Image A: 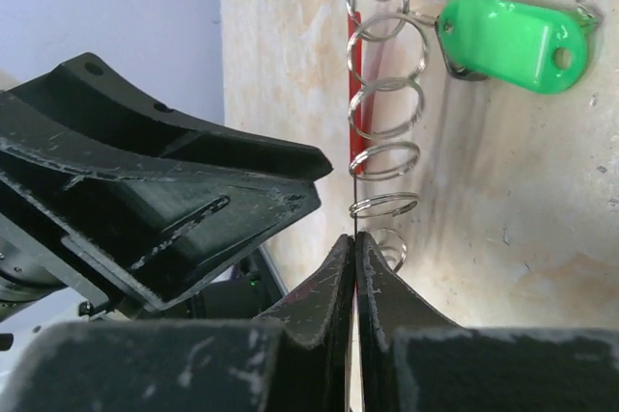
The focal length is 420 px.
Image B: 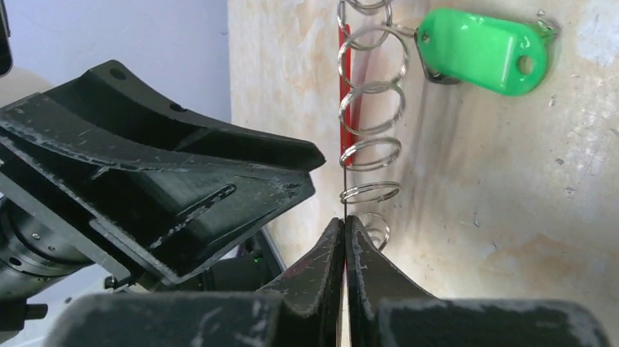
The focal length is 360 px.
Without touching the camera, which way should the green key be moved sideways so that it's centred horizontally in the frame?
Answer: left
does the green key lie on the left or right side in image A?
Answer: right
